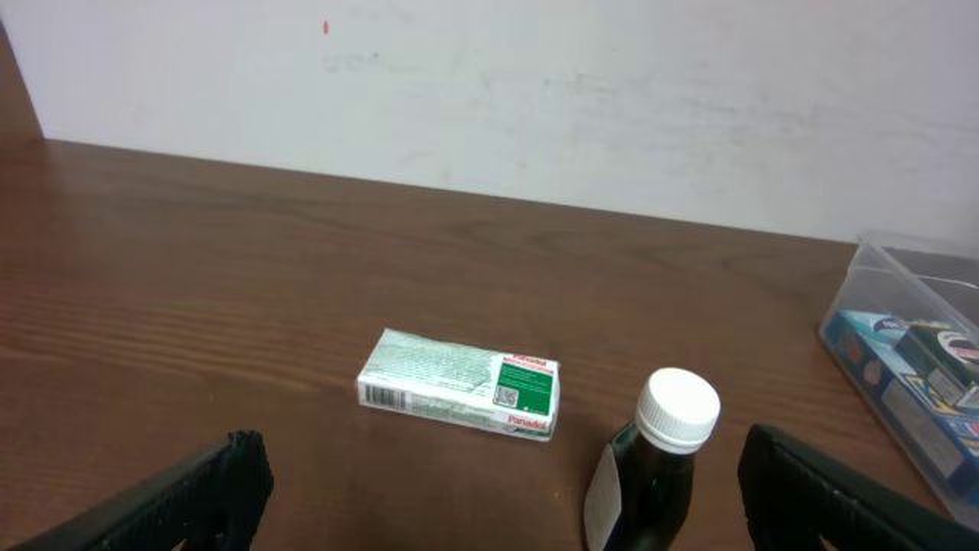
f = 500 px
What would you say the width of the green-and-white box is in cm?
4.8 cm
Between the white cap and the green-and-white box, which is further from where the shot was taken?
The green-and-white box
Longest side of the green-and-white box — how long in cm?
12.1 cm
